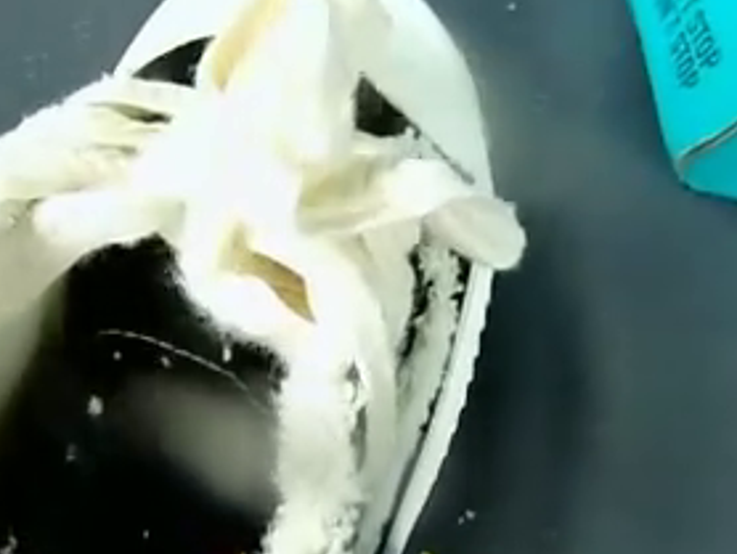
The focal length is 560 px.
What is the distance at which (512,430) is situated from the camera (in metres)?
0.139

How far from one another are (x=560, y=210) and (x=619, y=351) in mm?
43

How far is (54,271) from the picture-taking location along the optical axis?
76 mm

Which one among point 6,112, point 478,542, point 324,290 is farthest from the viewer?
point 6,112

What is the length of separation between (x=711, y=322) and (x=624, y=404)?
0.042 metres

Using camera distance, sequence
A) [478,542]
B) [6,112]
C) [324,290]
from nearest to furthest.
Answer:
[324,290] → [478,542] → [6,112]

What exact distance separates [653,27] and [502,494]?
0.159 metres

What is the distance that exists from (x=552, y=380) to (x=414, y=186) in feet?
0.296

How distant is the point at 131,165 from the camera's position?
0.073m

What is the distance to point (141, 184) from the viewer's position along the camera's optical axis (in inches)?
2.82

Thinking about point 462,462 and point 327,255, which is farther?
point 462,462

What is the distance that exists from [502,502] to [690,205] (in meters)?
0.109

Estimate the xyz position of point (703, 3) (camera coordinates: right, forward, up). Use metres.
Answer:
(0.099, 0.131, 0.085)

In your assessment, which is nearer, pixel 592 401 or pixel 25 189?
pixel 25 189

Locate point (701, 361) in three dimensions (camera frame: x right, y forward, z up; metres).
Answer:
(0.100, 0.146, -0.022)

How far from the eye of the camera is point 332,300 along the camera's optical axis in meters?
0.067

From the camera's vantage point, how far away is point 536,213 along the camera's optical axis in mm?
153

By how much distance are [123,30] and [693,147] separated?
0.598 feet

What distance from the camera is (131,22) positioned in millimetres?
164

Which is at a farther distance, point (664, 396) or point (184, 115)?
point (664, 396)

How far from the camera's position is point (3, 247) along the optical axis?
71 mm

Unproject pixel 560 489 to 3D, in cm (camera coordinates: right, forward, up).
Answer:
(5.2, 13.6, -5.5)

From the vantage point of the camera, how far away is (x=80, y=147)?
7.4cm
